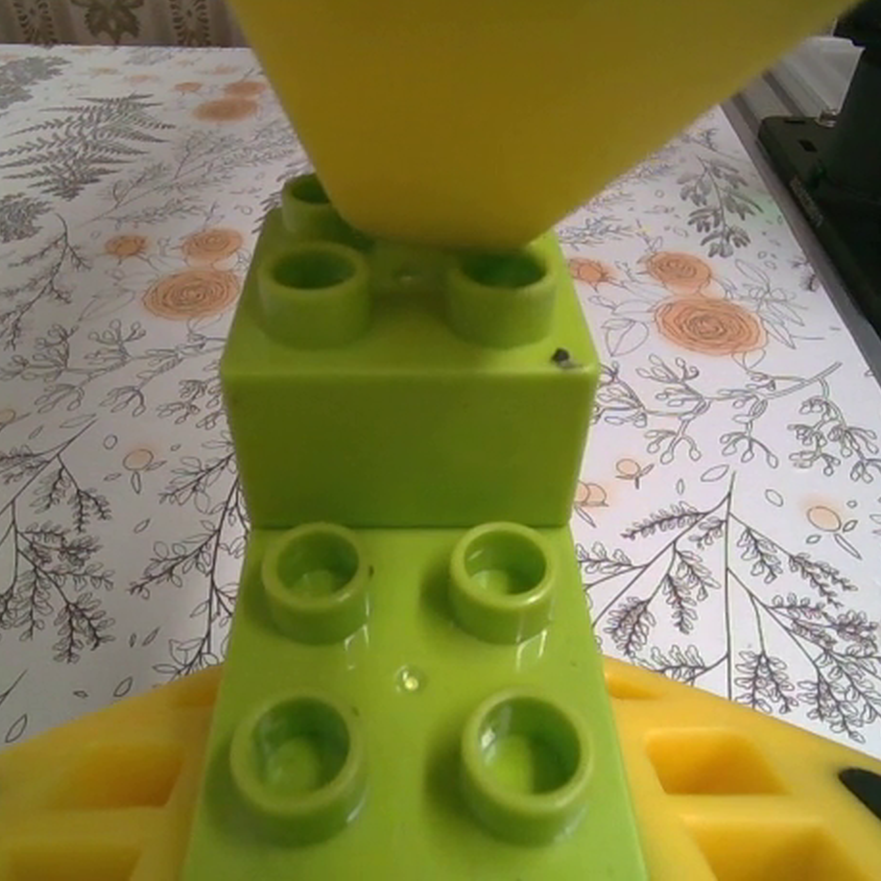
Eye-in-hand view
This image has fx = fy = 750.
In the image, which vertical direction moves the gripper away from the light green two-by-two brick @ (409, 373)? down
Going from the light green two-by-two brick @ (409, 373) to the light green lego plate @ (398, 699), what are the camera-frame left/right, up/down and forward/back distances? left by 1 mm, down by 26 mm, back by 3 mm
